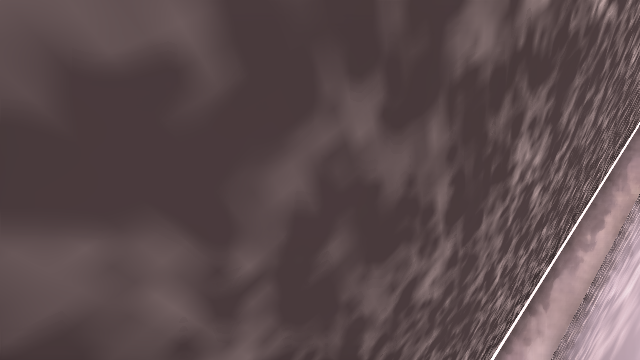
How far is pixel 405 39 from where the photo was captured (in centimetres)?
13.6

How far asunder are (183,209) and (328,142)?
69 millimetres

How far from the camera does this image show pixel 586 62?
0.362m

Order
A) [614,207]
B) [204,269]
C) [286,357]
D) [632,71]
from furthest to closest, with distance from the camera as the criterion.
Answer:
1. [614,207]
2. [632,71]
3. [286,357]
4. [204,269]

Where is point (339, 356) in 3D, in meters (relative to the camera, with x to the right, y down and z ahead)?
(0.016, 0.141, 0.210)

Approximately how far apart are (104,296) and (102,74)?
7.2 cm

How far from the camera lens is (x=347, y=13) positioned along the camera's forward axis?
11.0cm

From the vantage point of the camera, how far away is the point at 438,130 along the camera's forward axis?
186 mm

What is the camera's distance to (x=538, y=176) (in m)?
0.415

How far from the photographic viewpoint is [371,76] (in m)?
0.131

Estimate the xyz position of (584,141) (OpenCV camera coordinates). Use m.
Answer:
(0.564, -0.082, 0.562)

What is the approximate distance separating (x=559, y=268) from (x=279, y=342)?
1379mm

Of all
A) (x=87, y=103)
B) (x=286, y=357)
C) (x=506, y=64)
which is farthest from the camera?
(x=506, y=64)

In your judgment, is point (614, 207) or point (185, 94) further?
point (614, 207)

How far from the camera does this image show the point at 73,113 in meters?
0.070

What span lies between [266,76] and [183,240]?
0.070 metres

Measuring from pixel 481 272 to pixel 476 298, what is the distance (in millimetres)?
71

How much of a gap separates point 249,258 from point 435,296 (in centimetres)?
26.7

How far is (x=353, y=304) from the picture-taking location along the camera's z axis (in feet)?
0.643

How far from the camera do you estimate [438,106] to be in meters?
0.176

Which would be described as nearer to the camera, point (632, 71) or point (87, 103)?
point (87, 103)

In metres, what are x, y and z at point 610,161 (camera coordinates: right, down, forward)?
(1.219, -0.078, 1.107)

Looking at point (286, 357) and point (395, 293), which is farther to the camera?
point (395, 293)
